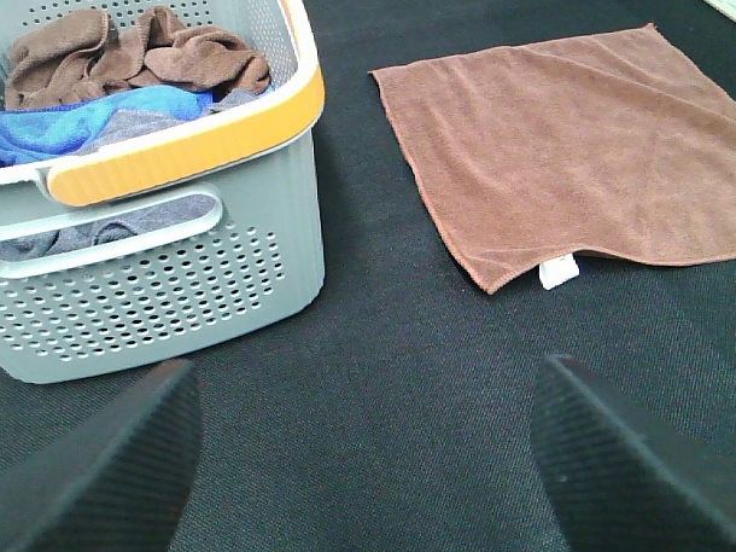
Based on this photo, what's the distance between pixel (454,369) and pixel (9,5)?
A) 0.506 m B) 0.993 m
A)
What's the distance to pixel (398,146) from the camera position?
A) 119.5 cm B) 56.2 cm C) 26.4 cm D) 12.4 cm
B)
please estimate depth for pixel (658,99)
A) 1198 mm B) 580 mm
B)
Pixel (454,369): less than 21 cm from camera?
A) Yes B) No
B)
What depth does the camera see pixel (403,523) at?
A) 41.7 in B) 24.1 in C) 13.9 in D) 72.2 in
C)
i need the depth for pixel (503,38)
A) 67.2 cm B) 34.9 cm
A)
